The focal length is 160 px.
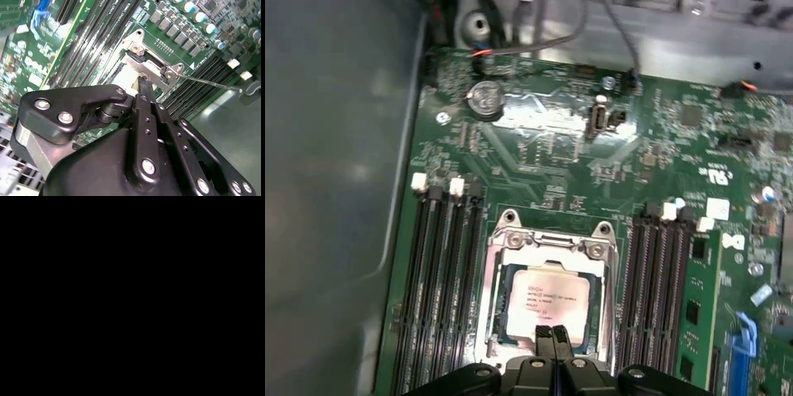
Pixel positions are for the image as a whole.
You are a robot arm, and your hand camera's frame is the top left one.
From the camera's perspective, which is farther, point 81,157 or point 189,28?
point 189,28

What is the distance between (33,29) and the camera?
0.479 ft

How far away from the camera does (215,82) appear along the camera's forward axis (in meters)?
0.18

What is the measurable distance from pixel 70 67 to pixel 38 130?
12.0cm

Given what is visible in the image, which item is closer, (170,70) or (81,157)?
(81,157)

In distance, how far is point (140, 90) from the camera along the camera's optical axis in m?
0.14

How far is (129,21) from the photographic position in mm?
153

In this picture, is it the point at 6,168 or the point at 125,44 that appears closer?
the point at 125,44

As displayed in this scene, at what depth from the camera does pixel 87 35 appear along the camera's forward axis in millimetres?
159

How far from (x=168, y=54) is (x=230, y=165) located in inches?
4.45

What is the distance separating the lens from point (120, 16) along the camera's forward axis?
0.494 ft

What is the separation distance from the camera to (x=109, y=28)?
6.15 inches

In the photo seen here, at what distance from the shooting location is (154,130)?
0.09 m

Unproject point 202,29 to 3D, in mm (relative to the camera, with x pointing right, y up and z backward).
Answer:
(70, 65, -154)

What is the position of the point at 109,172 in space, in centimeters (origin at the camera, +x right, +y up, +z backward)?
(-0.8, -2.9, -6.2)

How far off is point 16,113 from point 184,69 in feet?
0.74

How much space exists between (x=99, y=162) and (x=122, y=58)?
114mm
